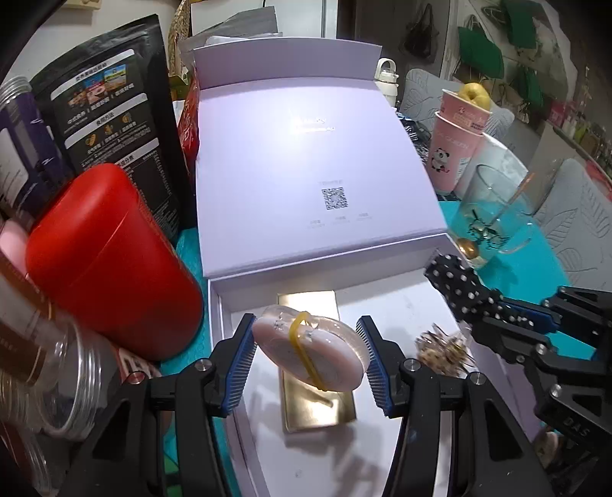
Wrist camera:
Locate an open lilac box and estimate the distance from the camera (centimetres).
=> 220,306, 17 centimeters
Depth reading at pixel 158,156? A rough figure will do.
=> The depth is 18 centimeters.
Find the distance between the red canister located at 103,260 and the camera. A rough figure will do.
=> I'd say 9 centimeters.
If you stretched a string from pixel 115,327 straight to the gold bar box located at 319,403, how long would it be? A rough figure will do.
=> Close to 14 centimeters.
